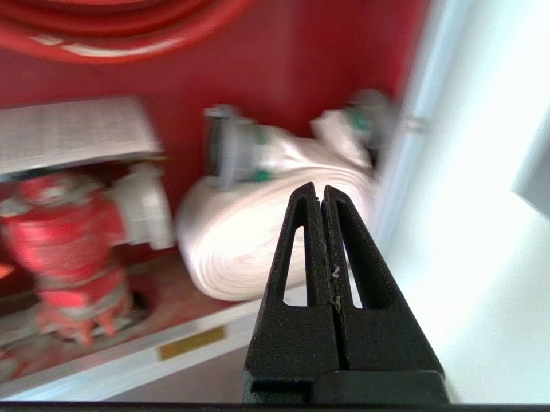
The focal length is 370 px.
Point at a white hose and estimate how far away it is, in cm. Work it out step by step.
Location: (229, 221)
Endpoints: (187, 267), (342, 155)
Size in pixels = sqrt((342 - 187)^2 + (267 - 155)^2) = 191 px
Actual size ≈ 25.5 cm
Distance from the camera = focal length * actual size / size in pixels = 370 * 25.5 / 191 = 49.4 cm
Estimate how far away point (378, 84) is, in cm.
55.7
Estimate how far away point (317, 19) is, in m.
0.481
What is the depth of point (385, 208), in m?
0.509
